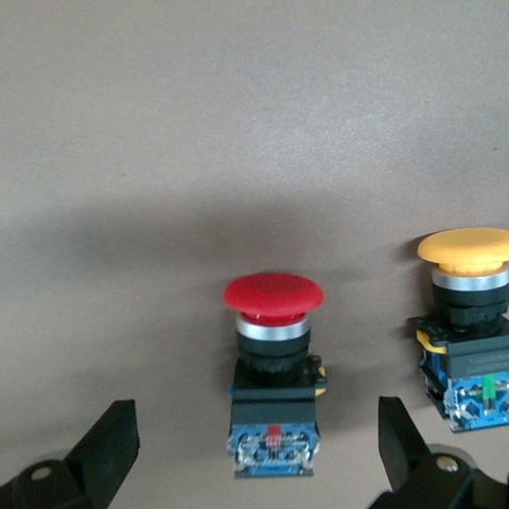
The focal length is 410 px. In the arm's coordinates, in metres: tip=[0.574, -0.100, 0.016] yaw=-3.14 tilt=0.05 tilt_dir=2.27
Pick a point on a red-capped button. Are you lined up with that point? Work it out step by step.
Red-capped button: pixel (271, 355)
Spot straight below the gripper: (257, 405)
Offset right in the image ~ 0.006 m
Offset up in the image ~ 0.023 m
Image right, in the arm's axes = (cos(yaw), sin(yaw)) = (cos(-3.14), sin(-3.14)) = (-1.000, -0.002)
Image up, in the arm's axes = (-sin(yaw), cos(yaw)) = (0.002, -1.000)
Move = offset right * image right + offset up * image up = 0.006 * (-1.000, -0.002) + 0.023 * (0.002, -1.000) = (-0.006, -0.023) m
Goal = tip + move = (0.574, -0.100) + (-0.006, -0.023) = (0.568, -0.123) m
Length of the move = sqrt((-0.006)**2 + (-0.023)**2) = 0.024 m
Lined up (within 0.02 m)? 0.024 >= 0.02, so no
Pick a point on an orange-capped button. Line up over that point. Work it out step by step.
Orange-capped button: pixel (473, 323)
Spot straight below the gripper: (257, 405)
Offset right in the image ~ 0.082 m
Offset up in the image ~ 0.034 m
Image right, in the arm's axes = (cos(yaw), sin(yaw)) = (cos(-3.14), sin(-3.14)) = (-1.000, -0.002)
Image up, in the arm's axes = (-sin(yaw), cos(yaw)) = (0.002, -1.000)
Move = offset right * image right + offset up * image up = 0.082 * (-1.000, -0.002) + 0.034 * (0.002, -1.000) = (-0.082, -0.034) m
Goal = tip + move = (0.574, -0.100) + (-0.082, -0.034) = (0.492, -0.134) m
Length of the move = sqrt((-0.082)**2 + (-0.034)**2) = 0.089 m
Lined up to begin with (within 0.02 m)? 0.089 >= 0.02, so no
